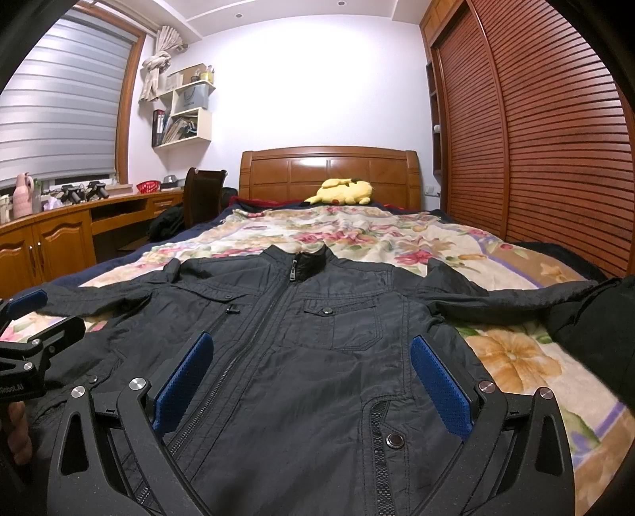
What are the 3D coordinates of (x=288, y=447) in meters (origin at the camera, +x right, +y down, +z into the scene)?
(-0.015, 0.129, 0.135)

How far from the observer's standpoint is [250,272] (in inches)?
19.33

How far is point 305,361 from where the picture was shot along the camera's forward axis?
246 mm

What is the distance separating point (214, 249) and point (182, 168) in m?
1.822

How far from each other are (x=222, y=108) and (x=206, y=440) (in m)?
2.452

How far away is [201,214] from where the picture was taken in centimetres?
143.8

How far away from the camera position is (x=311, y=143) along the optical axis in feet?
6.201

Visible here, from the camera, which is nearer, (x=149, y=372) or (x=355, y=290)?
(x=149, y=372)

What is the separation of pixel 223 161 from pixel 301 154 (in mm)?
741

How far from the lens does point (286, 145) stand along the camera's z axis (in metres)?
1.917

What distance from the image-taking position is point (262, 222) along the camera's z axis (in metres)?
1.354

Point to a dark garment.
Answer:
[603,317]

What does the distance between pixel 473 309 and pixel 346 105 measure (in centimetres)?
203.0

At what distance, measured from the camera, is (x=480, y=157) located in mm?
981

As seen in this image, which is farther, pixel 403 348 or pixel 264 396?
pixel 403 348

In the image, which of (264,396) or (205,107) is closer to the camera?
(264,396)

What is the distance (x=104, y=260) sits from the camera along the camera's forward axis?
107.4 cm

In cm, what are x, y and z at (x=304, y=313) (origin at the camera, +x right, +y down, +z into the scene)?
(-0.8, 7.7, 36.8)
